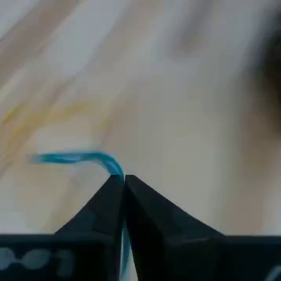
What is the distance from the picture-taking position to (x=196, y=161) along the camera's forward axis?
0.629 ft

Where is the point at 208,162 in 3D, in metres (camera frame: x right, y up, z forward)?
(0.048, -0.016, 0.193)

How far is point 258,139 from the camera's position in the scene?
0.215 metres

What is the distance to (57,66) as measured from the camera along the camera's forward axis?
0.685 feet

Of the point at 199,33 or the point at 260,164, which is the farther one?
the point at 199,33

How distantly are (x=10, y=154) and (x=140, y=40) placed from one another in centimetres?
16.2

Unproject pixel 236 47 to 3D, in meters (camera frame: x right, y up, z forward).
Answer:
(0.094, 0.092, 0.270)

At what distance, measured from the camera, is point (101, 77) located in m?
0.213

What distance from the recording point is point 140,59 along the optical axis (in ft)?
0.767

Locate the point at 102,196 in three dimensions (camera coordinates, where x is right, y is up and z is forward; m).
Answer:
(-0.013, -0.018, 0.083)

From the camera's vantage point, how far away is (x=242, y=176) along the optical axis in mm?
194

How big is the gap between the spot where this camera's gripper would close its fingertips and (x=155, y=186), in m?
0.067

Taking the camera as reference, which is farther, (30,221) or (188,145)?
(188,145)

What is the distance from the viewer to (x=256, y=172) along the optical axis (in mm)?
198

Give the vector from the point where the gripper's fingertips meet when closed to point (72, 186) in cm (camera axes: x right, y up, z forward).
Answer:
(-3.7, -1.0, 5.1)

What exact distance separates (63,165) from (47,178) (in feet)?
0.043

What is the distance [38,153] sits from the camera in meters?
0.166

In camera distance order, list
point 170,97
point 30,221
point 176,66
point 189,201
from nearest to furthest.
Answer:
1. point 30,221
2. point 189,201
3. point 170,97
4. point 176,66

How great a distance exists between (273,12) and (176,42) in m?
0.144

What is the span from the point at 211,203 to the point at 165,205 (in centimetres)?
10.8

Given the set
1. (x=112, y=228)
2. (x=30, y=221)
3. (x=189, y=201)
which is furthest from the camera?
(x=189, y=201)

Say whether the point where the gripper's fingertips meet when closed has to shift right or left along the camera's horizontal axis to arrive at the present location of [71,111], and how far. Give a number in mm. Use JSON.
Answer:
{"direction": "left", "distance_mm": 47}

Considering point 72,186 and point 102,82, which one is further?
point 102,82

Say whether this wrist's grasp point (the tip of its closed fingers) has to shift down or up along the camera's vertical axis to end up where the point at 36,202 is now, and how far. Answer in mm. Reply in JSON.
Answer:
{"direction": "down", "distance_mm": 19}

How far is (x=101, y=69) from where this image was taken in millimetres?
217

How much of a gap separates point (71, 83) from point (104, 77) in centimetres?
2.9

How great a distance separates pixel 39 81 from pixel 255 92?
0.619ft
